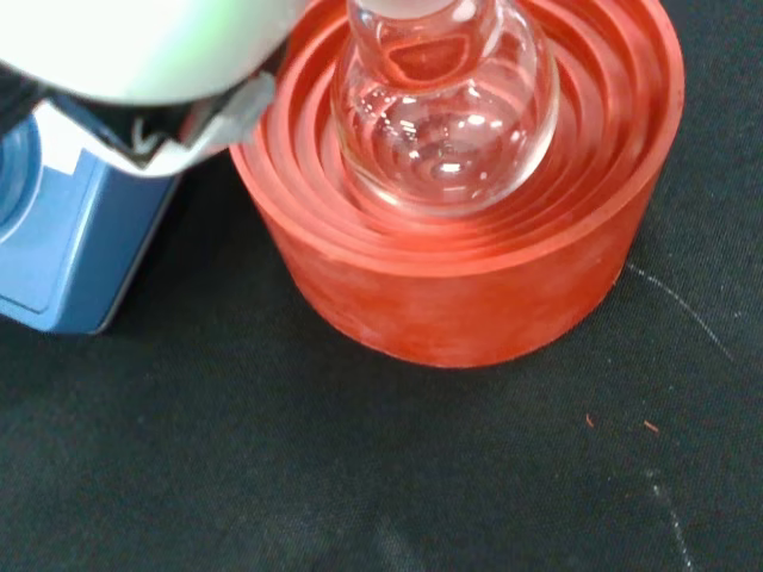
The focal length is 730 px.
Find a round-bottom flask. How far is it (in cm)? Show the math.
Pixel: (444, 112)
Edges: (333, 109), (556, 109)
Size in pixels = 556 - 333 = 223 px
Real size ≈ 4.8 cm
Depth = focal length × real size / size in pixels = 730 × 4.8 / 223 = 15.7 cm
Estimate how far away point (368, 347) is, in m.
0.178
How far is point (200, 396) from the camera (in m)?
0.177
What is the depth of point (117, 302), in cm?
17.8
